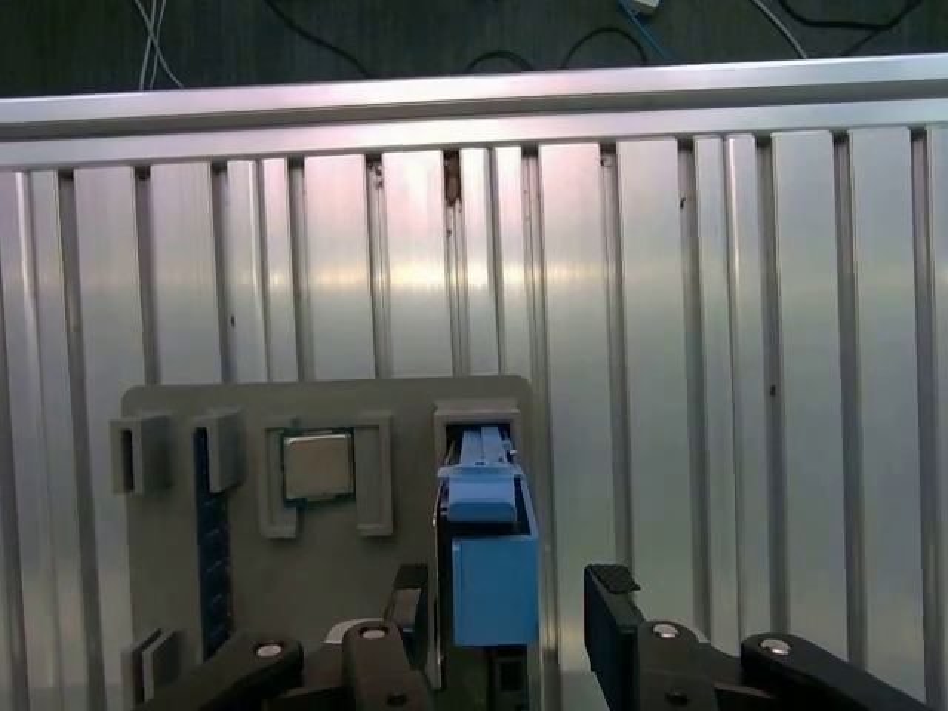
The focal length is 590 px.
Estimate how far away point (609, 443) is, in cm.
30.3
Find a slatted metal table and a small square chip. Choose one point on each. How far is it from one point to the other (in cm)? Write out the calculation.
Slatted metal table: at (741, 371), depth ~ 30.3 cm
Small square chip: at (317, 467), depth ~ 28.5 cm
Offset in the image plane ~ 21.9 cm
Depth offset = 30.3 - 28.5 = 1.8 cm
Total distance = sqrt(offset in the image plane**2 + depth offset**2) = sqrt(21.9**2 + 1.8**2) = 22.0 cm
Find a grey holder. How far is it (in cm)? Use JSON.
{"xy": [342, 408], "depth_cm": 29.3}
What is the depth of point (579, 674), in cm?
30.5
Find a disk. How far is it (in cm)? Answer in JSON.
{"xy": [492, 571], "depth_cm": 14.2}
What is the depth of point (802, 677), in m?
0.098
